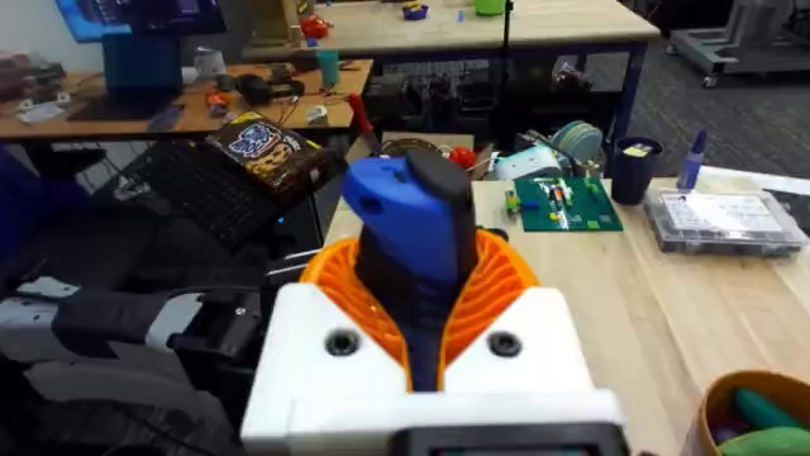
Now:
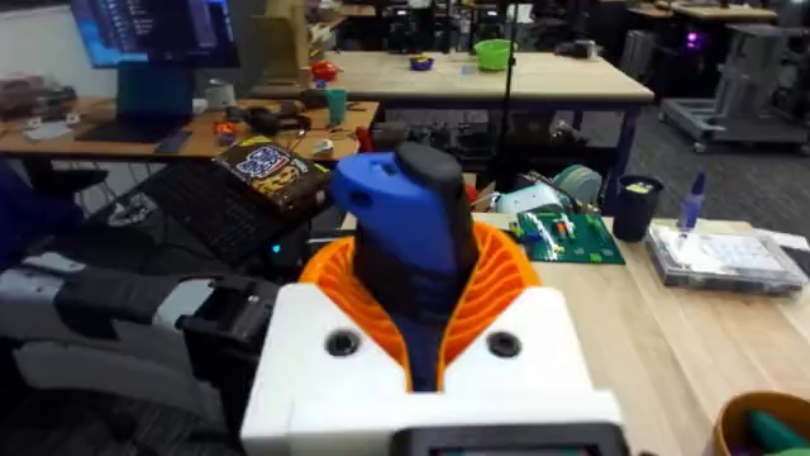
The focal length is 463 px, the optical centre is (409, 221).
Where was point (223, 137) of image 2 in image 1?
[216, 109]
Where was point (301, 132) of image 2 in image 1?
[294, 98]
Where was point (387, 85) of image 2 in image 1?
[381, 39]
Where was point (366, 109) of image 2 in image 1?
[360, 68]
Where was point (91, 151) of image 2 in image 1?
[85, 132]
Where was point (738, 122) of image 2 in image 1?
[751, 52]
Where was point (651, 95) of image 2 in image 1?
[657, 32]
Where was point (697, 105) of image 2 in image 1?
[708, 35]
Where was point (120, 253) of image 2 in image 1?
[128, 232]
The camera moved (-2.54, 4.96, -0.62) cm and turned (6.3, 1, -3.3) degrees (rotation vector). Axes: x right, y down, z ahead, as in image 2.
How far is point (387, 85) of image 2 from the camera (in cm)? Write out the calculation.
Same point in image 1: (381, 39)
Lens distortion: small
Corrected for the turn = (381, 39) rotated by (-6.3, -1, 3.3) degrees = (383, 94)
Disparity in y = 94 − 85 = 9 px, too small to triangulate
Estimated depth ≈ 241.7 cm
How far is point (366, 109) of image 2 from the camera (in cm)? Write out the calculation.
Same point in image 1: (360, 68)
Lens distortion: small
Corrected for the turn = (360, 68) rotated by (-6.3, -1, 3.3) degrees = (361, 120)
Disparity in y = 120 − 109 = 11 px
Pixels from centre = 120 − 221 = -101 px
Depth = (focal length × move down − pixels from centre × move ahead) ÷ disparity = (463 × 4.96 − (-101) × (-0.62)) ÷ 11 = (2296.48 − 62.62) ÷ 11 = 2233.86 ÷ 11 = 203.1 cm
